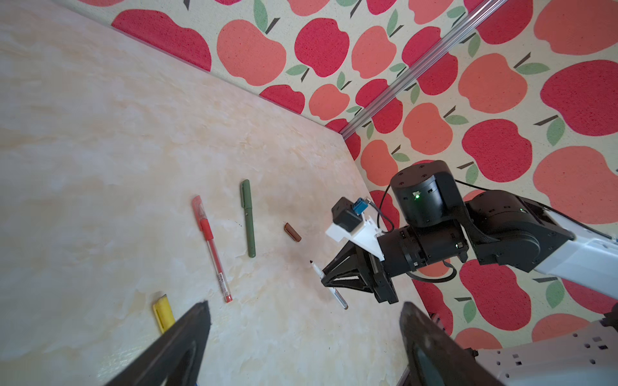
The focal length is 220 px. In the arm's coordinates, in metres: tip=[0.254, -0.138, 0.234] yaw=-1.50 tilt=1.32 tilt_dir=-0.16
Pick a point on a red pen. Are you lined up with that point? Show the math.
Red pen: pixel (198, 208)
Spot straight below the gripper: (156, 366)
Error right in the image ≈ -0.021 m, ignoring height (the point only appears right of the landing spot because of the viewpoint)
Error up in the image ≈ 0.175 m
Image right, in the arm's axes = (cos(yaw), sin(yaw)) = (cos(-1.50), sin(-1.50)) = (0.071, -0.997)
Image up, in the arm's axes = (-sin(yaw), cos(yaw)) = (0.997, 0.071)
Move = error right * image right + error up * image up = -0.021 * (0.071, -0.997) + 0.175 * (0.997, 0.071) = (0.173, 0.033) m
Goal = tip + move = (0.254, -0.138) + (0.173, 0.033) = (0.427, -0.105) m
Length of the move = sqrt(0.173^2 + 0.033^2) = 0.176 m
Lined up (within 0.02 m)? 0.176 >= 0.02, so no
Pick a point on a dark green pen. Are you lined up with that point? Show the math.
Dark green pen: pixel (245, 188)
Spot straight below the gripper: (156, 366)
Error right in the image ≈ 0.041 m
Error up in the image ≈ 0.247 m
Image right, in the arm's axes = (cos(yaw), sin(yaw)) = (cos(-1.50), sin(-1.50)) = (0.071, -0.997)
Image up, in the arm's axes = (-sin(yaw), cos(yaw)) = (0.997, 0.071)
Move = error right * image right + error up * image up = 0.041 * (0.071, -0.997) + 0.247 * (0.997, 0.071) = (0.249, -0.023) m
Goal = tip + move = (0.254, -0.138) + (0.249, -0.023) = (0.503, -0.161) m
Length of the move = sqrt(0.249^2 + (-0.023)^2) = 0.250 m
Lined up (within 0.02 m)? 0.250 >= 0.02, so no
